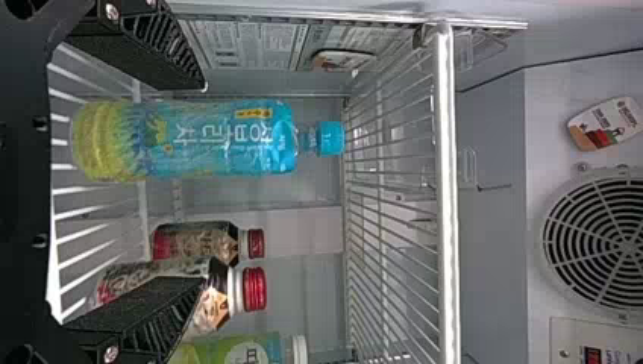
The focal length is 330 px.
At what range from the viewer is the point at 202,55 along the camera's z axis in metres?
0.347

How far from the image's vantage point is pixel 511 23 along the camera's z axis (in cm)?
28.9

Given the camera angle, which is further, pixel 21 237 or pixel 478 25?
pixel 478 25

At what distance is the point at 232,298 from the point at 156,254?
152 millimetres

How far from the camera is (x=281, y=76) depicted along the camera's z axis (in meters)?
0.442

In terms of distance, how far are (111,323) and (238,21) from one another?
234mm

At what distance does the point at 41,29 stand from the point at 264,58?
310 mm

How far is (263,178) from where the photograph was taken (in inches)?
22.47

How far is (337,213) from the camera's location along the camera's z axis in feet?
1.907

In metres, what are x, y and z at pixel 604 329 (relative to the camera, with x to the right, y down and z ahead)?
(0.343, 0.185, 0.404)

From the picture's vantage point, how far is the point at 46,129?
0.254 feet

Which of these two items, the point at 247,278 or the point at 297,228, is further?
the point at 297,228

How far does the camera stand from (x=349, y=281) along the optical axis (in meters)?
0.579

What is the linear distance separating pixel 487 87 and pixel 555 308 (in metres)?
0.324

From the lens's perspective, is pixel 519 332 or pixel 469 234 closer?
pixel 519 332

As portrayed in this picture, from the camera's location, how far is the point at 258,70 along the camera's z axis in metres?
0.408

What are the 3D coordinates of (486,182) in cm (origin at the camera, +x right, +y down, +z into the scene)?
(24.8, 0.3, 51.0)

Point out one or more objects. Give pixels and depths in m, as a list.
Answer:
- blue-capped bottle (205, 140): 0.248 m
